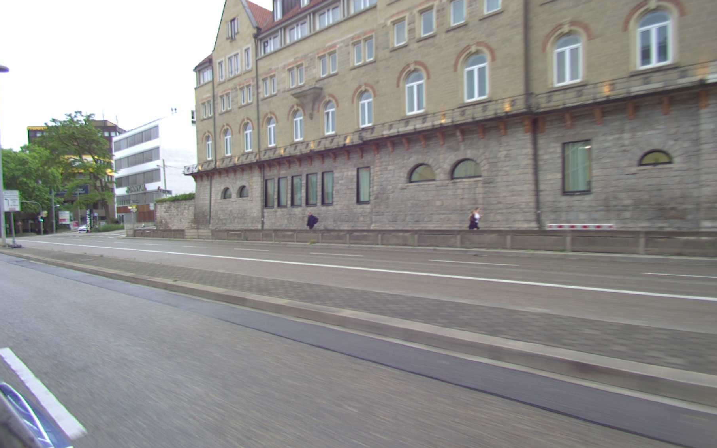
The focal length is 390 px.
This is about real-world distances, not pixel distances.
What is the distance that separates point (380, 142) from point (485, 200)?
23.0 feet

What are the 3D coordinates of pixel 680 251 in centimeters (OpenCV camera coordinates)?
(999, 84, 1261)

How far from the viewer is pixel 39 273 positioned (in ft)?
42.6

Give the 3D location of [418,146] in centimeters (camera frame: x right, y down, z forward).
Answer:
(334, -421, 2215)

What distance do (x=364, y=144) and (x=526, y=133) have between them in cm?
903

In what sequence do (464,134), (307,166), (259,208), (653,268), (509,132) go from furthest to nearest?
1. (259,208)
2. (307,166)
3. (464,134)
4. (509,132)
5. (653,268)

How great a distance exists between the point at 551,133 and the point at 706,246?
26.1ft

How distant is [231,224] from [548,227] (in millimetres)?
25742

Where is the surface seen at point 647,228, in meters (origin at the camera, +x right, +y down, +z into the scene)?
(11.49, 0.16, 16.12)

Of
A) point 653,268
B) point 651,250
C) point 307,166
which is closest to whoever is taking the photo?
point 653,268

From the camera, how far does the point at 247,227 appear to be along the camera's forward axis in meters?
32.9

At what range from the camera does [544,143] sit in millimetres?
18599

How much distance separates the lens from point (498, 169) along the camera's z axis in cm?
1933

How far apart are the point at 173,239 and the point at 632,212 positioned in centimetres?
3257

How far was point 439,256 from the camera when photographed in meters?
15.8

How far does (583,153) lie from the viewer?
1774 centimetres

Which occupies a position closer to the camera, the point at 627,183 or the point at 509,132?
the point at 627,183

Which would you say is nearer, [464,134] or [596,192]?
[596,192]

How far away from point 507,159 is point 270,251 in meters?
12.5

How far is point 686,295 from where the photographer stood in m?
7.25

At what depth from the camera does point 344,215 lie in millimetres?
26386

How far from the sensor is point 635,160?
16.4m

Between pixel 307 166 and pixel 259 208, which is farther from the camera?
pixel 259 208
